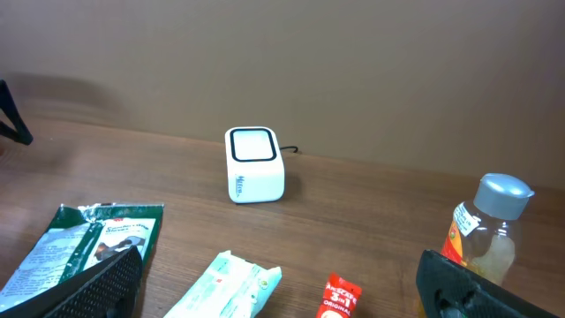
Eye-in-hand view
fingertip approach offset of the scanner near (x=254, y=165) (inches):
13
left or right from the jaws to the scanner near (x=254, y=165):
left
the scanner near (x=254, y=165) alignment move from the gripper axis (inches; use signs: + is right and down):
-2, 5
